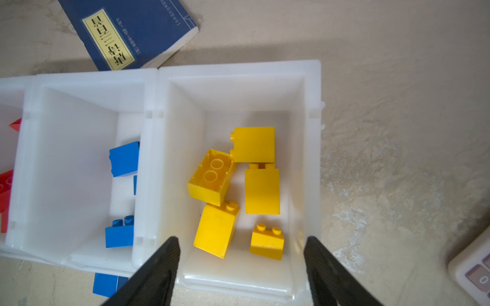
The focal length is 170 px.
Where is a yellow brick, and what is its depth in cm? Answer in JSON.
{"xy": [268, 240], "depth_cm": 16.9}
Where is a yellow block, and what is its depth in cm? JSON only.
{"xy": [215, 233], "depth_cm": 16.1}
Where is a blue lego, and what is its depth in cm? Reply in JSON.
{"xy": [123, 155], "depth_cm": 20.1}
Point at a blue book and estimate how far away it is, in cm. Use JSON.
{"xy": [131, 34], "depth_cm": 22.1}
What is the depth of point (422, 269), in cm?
16.2
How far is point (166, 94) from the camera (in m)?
0.13
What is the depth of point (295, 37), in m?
0.20
